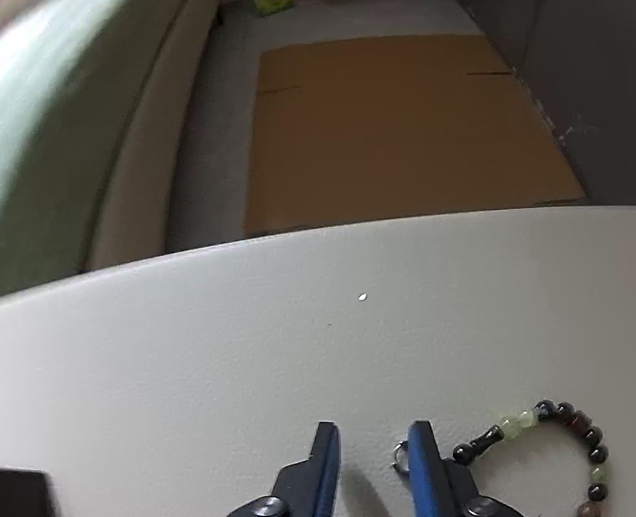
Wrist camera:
### please estimate depth for the point at x=270, y=432
A rough figure will do. Reply in plain English.
Roughly 13 cm.

### Tell me how far into the scene the point at x=435, y=321 sits, measured from the camera. A rough figure will do. Reply in plain English.
13 cm, roughly.

### How much distance lies between the point at x=495, y=84 and the point at x=387, y=243, point to point? A rough figure will do. Reply in plain English.
It comes to 91 cm.

### Measure how much further back the point at x=495, y=84 is relative to the point at x=200, y=399. A rough figure will do. Reply in plain English.
Around 70 cm deeper.

